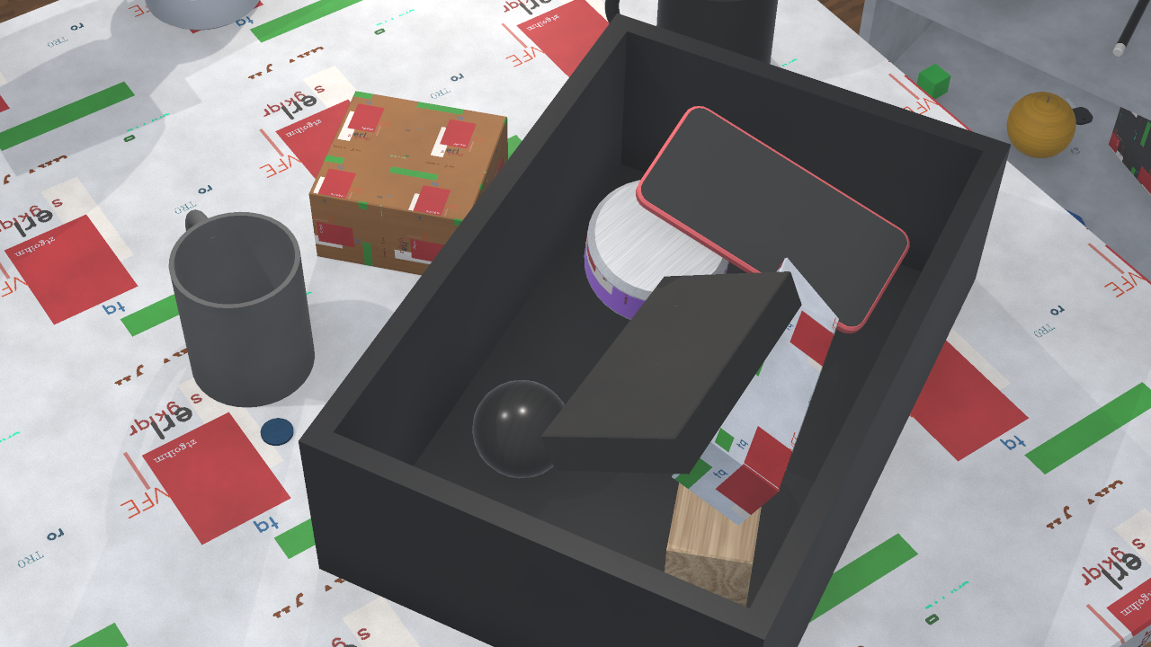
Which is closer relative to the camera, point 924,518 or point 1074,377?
point 924,518

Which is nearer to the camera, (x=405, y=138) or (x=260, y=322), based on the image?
(x=260, y=322)

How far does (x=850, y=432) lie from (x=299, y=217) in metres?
0.434

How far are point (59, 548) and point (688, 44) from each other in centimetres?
48.4

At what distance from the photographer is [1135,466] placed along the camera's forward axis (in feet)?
3.643

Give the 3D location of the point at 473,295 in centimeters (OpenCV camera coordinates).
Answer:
(-5.9, -1.6, 109.0)

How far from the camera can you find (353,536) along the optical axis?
3.313ft

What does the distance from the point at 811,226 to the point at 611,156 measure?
0.197 meters

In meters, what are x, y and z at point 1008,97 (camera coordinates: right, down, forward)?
(0.545, -0.285, 2.359)

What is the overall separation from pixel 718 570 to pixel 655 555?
0.057m

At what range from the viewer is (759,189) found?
1091 millimetres

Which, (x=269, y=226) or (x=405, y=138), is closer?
(x=269, y=226)

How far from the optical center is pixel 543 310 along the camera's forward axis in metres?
1.180

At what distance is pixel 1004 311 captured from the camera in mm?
1188

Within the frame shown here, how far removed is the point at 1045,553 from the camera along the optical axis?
107.0 centimetres

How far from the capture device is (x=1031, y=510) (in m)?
1.089

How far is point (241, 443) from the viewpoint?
1112 mm
